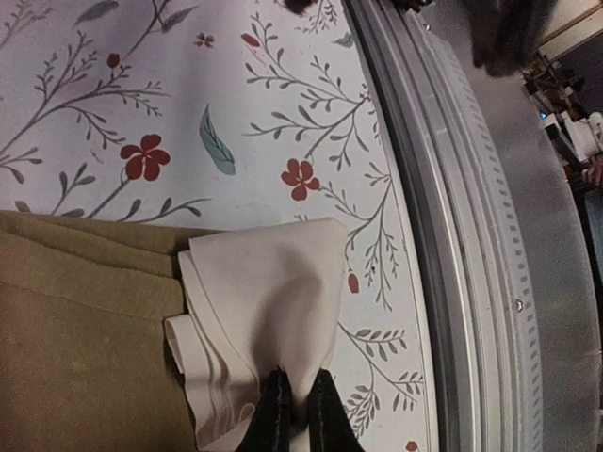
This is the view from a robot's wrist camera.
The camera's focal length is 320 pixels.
<question>Find the depth of point (298,349). I need it in centimeters.</question>
<answer>Approx. 8.9 cm.</answer>
<question>Work out how far point (21,272) is from the camera's viewpoint. I need it in centimeters.</question>
<answer>Approx. 6.3 cm.</answer>
<question>What's the distance between point (334,16) and point (411,175)? I need it in centimeters.</question>
<answer>Approx. 12.5 cm.</answer>
<question>How far back from the lens is point (411,175)? I need it in centimeters.</question>
<answer>Approx. 19.4 cm.</answer>
<question>Could you estimate how far point (263,184) is from the camera? I need it in centimeters.</question>
<answer>Approx. 12.4 cm.</answer>
